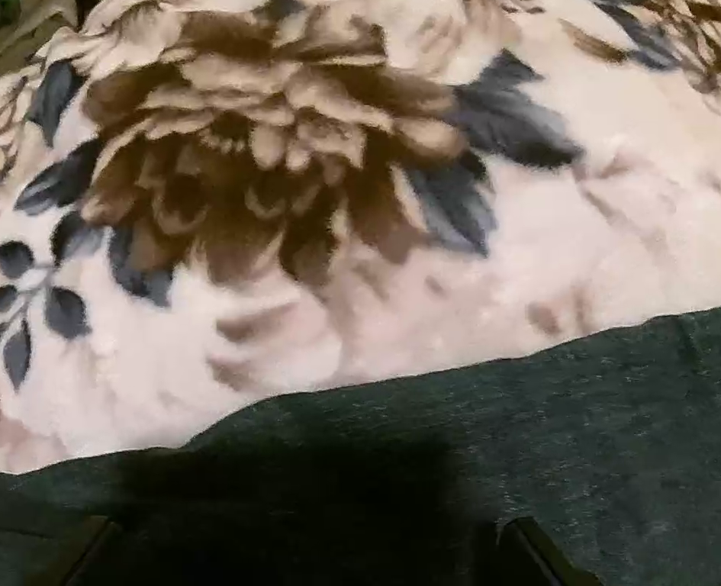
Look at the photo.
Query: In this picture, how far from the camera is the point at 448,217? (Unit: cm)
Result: 17
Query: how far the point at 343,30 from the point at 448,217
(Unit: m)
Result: 0.11
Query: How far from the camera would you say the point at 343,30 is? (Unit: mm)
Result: 203
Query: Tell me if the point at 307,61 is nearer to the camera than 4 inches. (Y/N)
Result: N
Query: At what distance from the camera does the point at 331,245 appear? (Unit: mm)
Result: 173
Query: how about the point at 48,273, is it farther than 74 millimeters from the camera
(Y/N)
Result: Y
